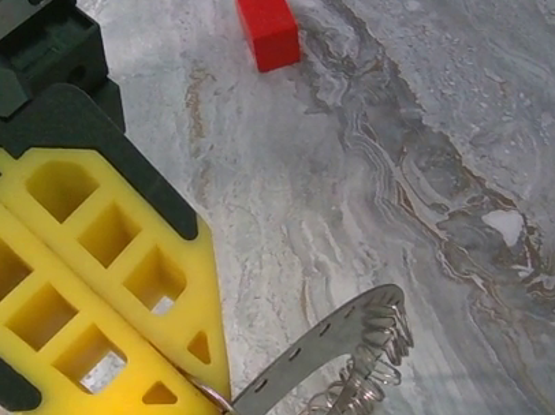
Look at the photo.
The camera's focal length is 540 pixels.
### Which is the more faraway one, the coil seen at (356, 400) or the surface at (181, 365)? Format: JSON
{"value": "coil seen at (356, 400)"}

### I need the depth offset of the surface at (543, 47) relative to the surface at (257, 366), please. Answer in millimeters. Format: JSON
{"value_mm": 92}

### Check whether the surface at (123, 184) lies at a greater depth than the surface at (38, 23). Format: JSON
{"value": false}

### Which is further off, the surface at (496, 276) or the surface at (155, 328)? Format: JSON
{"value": "surface at (496, 276)"}

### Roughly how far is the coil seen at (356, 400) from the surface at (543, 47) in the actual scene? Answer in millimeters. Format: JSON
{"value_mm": 251}

